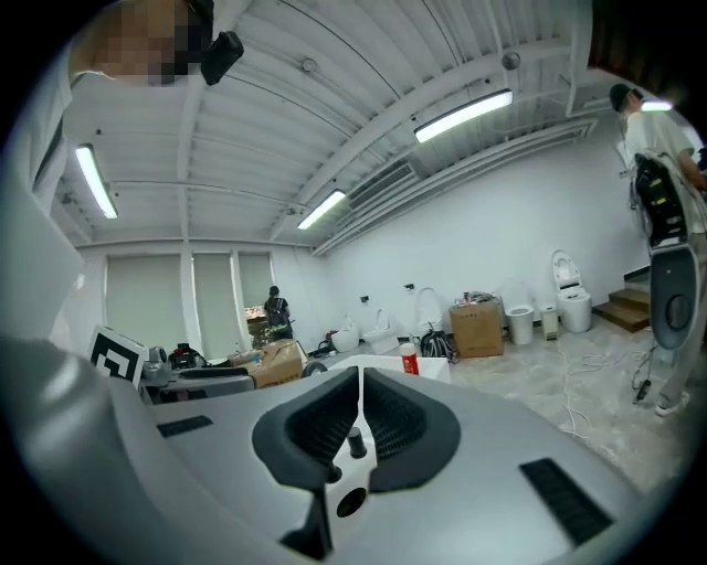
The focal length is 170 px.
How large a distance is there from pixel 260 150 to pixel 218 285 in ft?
11.21

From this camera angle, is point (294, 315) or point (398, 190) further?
point (294, 315)

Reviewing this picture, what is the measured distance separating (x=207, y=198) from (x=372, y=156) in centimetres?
323.5

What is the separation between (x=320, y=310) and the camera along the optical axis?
5.45 metres

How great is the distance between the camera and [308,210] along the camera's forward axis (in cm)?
385.7

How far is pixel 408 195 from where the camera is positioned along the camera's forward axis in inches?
128.85

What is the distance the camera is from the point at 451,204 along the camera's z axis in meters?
3.05

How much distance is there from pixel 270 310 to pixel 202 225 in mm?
2661

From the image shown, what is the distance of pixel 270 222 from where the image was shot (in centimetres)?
395.5

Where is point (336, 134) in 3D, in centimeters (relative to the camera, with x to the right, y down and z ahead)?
(-26.7, -224.5, 202.4)

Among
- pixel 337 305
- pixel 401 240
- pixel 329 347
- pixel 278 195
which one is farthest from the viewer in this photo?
pixel 337 305

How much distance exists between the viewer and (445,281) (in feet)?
10.68

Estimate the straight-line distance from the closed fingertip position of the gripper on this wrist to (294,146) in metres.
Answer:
3.03

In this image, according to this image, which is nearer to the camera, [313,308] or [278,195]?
[278,195]

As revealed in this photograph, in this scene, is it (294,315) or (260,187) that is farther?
(294,315)

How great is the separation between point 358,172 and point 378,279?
105.86 inches

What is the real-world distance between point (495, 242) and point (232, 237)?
19.723 ft

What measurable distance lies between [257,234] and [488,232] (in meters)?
5.59

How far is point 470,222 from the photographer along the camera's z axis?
2.82 meters

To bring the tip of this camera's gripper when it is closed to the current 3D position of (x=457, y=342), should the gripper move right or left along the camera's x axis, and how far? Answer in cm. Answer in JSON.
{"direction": "right", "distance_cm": 156.9}

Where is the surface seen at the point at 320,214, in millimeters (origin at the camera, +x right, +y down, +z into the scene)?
(-734, -1492, 3504)

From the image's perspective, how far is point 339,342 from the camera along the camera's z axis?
4537 millimetres

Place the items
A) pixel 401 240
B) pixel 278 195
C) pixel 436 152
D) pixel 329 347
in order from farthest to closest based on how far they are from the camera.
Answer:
pixel 329 347 → pixel 401 240 → pixel 278 195 → pixel 436 152

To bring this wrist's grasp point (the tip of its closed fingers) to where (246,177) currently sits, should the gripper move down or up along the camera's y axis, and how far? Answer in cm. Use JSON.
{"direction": "up", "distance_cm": 188.1}

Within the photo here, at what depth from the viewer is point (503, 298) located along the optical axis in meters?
2.33

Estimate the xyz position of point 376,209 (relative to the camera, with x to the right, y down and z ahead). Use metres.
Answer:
(0.527, -1.735, 3.759)

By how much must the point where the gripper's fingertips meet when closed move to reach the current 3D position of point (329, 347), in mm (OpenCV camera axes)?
(-721, 1914, 4670)
